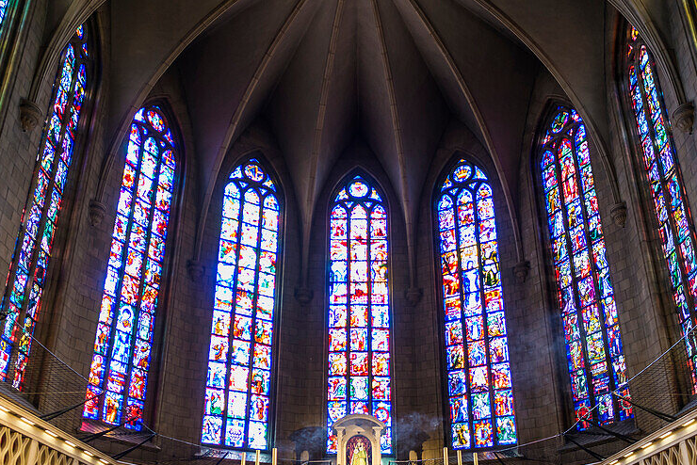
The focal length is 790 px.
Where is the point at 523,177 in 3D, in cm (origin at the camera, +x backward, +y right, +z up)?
(-2147, 477, 151)

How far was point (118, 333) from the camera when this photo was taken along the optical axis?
17895 millimetres

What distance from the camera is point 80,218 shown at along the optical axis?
16904 mm

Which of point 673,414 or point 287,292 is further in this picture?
point 287,292

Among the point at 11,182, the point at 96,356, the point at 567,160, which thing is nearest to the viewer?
the point at 11,182

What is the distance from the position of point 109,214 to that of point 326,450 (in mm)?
7705

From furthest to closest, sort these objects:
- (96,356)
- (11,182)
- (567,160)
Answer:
(567,160)
(96,356)
(11,182)

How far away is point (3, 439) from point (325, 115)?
13071 mm

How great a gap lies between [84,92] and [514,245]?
11360mm

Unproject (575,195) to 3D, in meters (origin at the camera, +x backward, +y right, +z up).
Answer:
(-19.67, 5.69, 0.93)

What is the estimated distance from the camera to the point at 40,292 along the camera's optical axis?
15.6 m

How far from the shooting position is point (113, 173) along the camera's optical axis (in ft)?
60.5

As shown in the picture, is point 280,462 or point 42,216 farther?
point 280,462

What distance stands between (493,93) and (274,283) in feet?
26.3

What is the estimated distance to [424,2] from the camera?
21054 millimetres

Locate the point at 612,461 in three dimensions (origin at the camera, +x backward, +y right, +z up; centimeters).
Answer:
(-1535, 515, -446)

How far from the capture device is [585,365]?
59.1 ft

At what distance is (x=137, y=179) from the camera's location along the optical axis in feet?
64.3

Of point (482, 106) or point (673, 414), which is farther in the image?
point (482, 106)

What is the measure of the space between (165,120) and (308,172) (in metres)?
4.21

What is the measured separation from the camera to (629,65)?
17938 mm

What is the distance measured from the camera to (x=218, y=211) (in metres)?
21.6

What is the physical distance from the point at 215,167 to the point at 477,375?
8.81m
